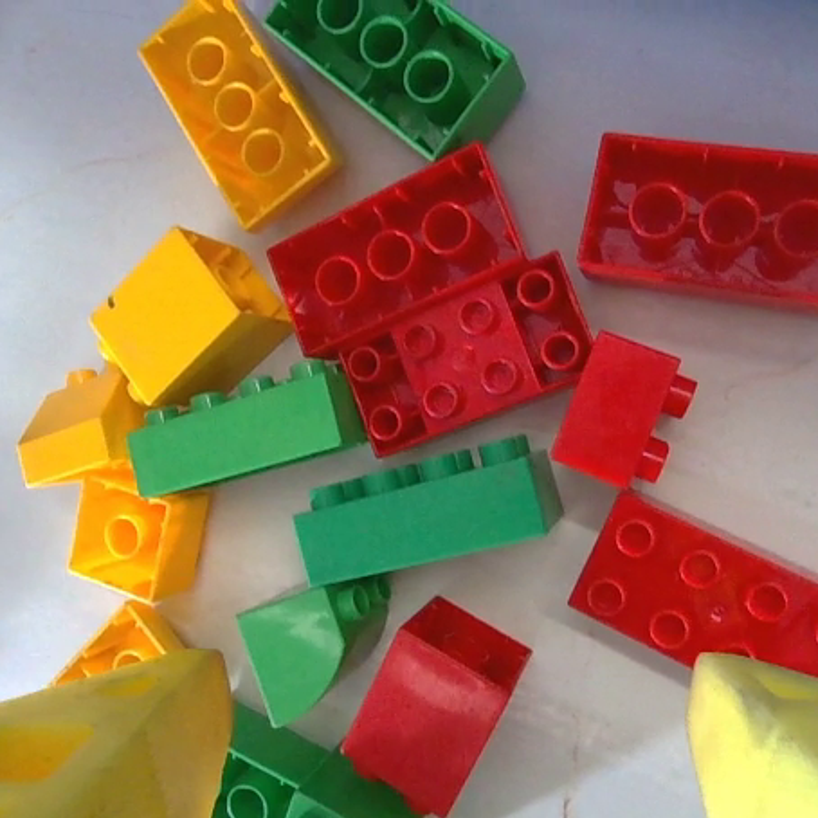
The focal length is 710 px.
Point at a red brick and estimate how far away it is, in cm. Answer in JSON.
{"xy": [436, 699], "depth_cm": 17.2}
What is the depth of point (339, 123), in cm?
20.4
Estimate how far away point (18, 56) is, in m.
0.238
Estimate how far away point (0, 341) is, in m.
0.245
